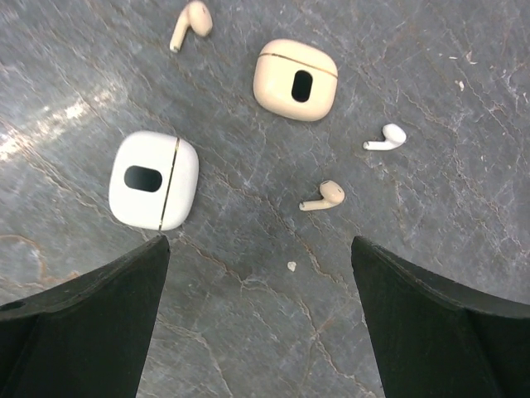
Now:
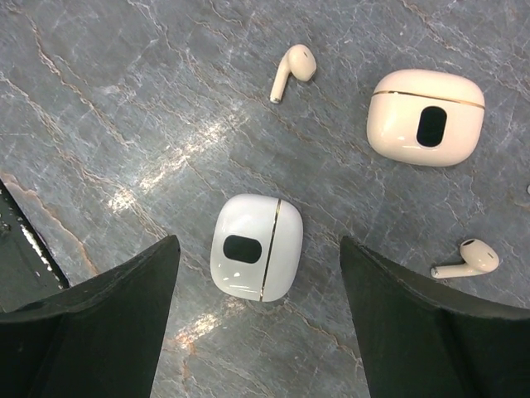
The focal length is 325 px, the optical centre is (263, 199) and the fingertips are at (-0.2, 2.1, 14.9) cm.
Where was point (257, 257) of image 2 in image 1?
[158, 186]
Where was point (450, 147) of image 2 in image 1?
[315, 105]
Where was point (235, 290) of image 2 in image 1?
[135, 219]
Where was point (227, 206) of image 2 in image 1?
[126, 141]
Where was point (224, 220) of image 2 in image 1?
[123, 153]
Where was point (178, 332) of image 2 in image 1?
[69, 270]
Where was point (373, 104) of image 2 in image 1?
[259, 64]
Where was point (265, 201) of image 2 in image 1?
[165, 137]
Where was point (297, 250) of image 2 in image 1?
[193, 185]
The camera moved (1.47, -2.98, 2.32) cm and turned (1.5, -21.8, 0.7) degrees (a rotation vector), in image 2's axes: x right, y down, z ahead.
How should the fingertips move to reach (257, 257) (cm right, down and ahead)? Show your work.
In image 1: (158, 186)
Lens distortion: small
Corrected for the turn = (158, 186) rotated by (-1.5, 21.8, -0.7) degrees = (285, 196)
Shift in y = 196 - 257 = -61 px
Pixels from centre = 196 - 199 = -3 px
Depth = (focal length * move down - pixels from centre * move ahead) / shift = (325 * (-2.98) - (-3) * 2.32) / (-61) = (-968.5 - (-6.96)) / (-61) = -961.54 / (-61) = 15.8 cm
Right of the camera = (x - centre x) * depth / focal length = (257 - 263) * 15.8 / 325 = -0.3 cm
Down from the camera = (y - centre y) * depth / focal length = (257 - 199) * 15.8 / 325 = 2.8 cm
Offset = (right, down, depth) - fingertips = (-0.3, 2.8, 15.8) - (-0.2, 2.1, 14.9) = (-0.1, 0.7, 0.9) cm
Is that point where the fingertips would close? maybe
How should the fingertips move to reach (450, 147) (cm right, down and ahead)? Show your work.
In image 1: (315, 105)
Lens distortion: small
Corrected for the turn = (315, 105) rotated by (-1.5, 21.8, -0.7) degrees = (455, 99)
Shift in y = 99 - 147 = -48 px
Pixels from centre = 99 - 199 = -100 px
Depth = (focal length * move down - pixels from centre * move ahead) / shift = (325 * (-2.98) - (-100) * 2.32) / (-48) = (-968.5 - (-232)) / (-48) = -736.5 / (-48) = 15.3 cm
Right of the camera = (x - centre x) * depth / focal length = (450 - 263) * 15.3 / 325 = 8.8 cm
Down from the camera = (y - centre y) * depth / focal length = (147 - 199) * 15.3 / 325 = -2.4 cm
Offset = (right, down, depth) - fingertips = (8.8, -2.4, 15.3) - (-0.2, 2.1, 14.9) = (9.0, -4.5, 0.4) cm
Is that point where the fingertips would close? no
